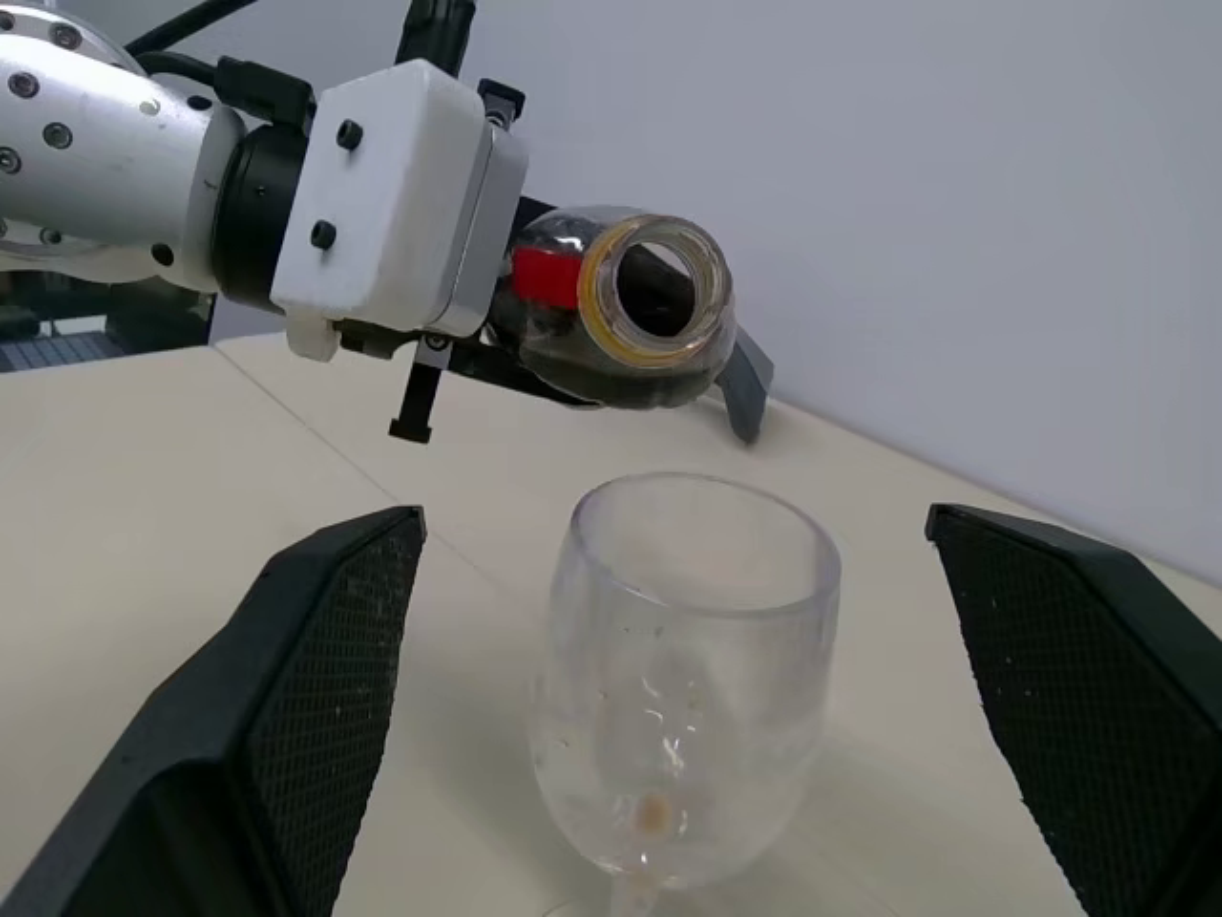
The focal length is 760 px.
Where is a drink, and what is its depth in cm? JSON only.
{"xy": [615, 373], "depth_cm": 16.5}
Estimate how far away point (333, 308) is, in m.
0.15
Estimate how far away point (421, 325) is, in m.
0.16
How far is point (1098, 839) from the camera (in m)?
0.07
